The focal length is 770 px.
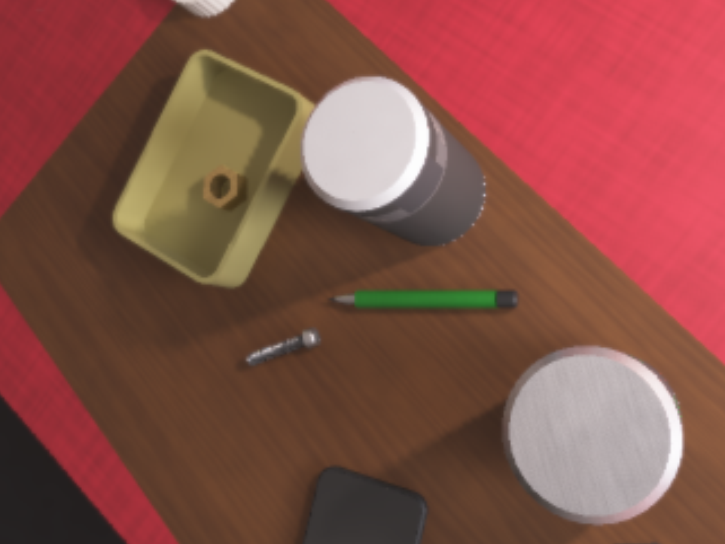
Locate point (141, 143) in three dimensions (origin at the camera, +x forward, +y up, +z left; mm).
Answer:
(569, 94, 161)

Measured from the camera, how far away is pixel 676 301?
416 millimetres

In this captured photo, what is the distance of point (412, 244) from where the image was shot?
1.570 ft

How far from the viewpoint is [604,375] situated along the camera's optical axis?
32.1 cm

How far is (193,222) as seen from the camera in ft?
1.769

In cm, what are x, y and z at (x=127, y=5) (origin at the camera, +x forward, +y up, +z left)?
(59.0, 20.2, 17.8)

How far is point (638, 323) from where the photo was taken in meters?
0.422

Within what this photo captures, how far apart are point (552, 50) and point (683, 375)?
20.3 cm

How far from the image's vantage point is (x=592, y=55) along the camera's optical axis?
1.475 ft

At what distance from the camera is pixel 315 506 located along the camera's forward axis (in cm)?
47.4

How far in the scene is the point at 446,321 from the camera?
18.29 inches

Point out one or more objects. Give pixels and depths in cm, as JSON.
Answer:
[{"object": "nut", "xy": [215, 188], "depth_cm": 52.8}, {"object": "pen", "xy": [434, 299], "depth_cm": 45.8}, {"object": "can", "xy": [592, 434], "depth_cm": 32.0}, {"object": "bolt", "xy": [285, 346], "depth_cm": 49.3}]
